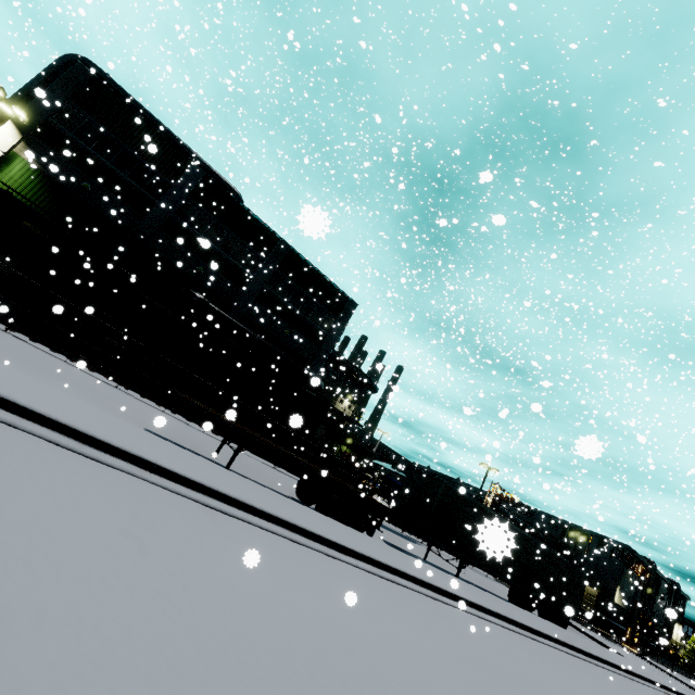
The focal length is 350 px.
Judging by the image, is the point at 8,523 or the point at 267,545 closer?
the point at 8,523

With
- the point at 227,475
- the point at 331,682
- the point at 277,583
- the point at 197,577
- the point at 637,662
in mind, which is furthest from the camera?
the point at 637,662

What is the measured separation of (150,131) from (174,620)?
2950 centimetres

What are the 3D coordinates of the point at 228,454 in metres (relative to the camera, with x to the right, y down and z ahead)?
(-5.39, 4.85, 15.76)

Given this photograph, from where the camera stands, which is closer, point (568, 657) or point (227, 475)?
point (227, 475)

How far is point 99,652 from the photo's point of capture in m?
2.48

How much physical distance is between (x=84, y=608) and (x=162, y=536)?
6.51 feet

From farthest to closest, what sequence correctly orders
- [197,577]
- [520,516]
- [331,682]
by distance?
[520,516] > [197,577] > [331,682]

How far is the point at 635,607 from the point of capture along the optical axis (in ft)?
133

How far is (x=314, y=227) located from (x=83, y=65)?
102 feet

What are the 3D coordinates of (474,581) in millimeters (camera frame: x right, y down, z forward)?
(8265, 15289, 22703)

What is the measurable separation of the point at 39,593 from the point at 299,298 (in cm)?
2773

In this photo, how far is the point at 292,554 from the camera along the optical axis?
697 centimetres

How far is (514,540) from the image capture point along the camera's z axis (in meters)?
18.5

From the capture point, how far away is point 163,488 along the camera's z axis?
650 cm

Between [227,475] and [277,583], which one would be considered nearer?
[277,583]

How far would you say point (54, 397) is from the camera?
734cm

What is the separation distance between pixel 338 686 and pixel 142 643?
210 centimetres

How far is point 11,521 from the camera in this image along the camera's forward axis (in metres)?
3.29

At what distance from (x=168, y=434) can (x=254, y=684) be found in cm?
1184

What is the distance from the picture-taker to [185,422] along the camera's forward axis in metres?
16.0

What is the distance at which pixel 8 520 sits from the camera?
3.28 m

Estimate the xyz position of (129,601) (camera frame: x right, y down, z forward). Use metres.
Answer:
(-1.96, 2.29, 3.13)
